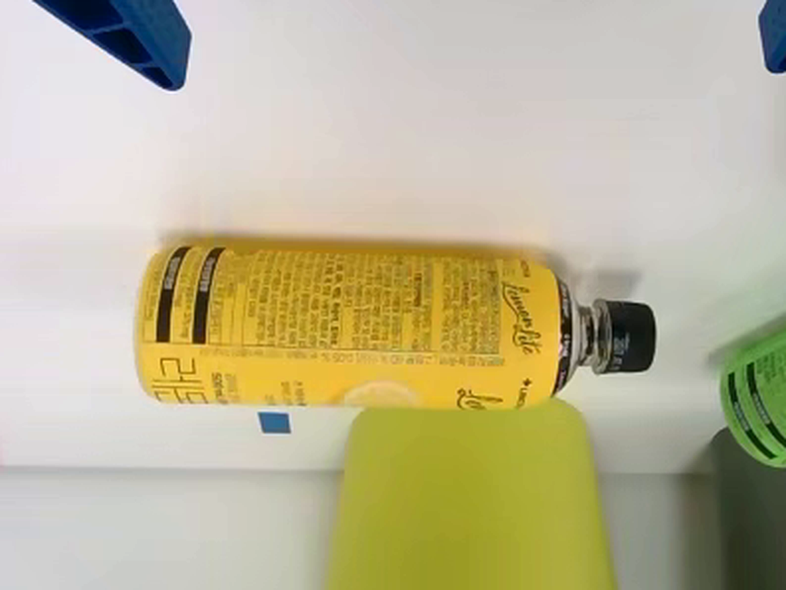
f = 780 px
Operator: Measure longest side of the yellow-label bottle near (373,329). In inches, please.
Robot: 8.1 inches
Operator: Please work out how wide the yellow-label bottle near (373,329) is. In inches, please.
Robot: 2.7 inches
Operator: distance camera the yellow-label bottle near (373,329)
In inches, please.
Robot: 11.6 inches
